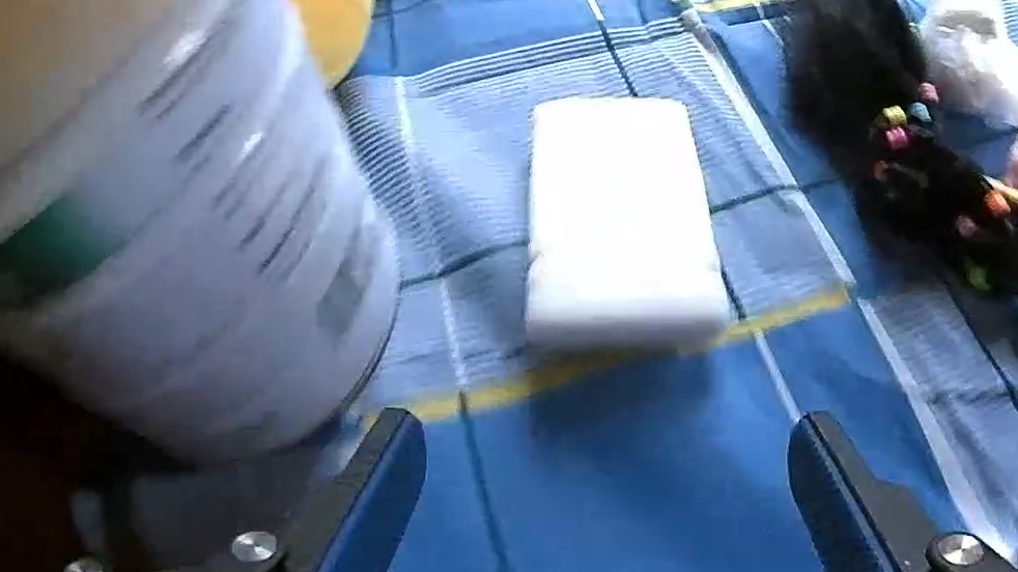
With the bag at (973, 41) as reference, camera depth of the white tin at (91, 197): closer.
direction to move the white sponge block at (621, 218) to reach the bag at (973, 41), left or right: right
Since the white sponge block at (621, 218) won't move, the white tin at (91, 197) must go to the right in the image to meet it.
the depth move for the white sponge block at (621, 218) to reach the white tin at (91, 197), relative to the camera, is closer
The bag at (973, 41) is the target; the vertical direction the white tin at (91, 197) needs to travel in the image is up.
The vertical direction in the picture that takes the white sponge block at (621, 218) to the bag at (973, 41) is up.
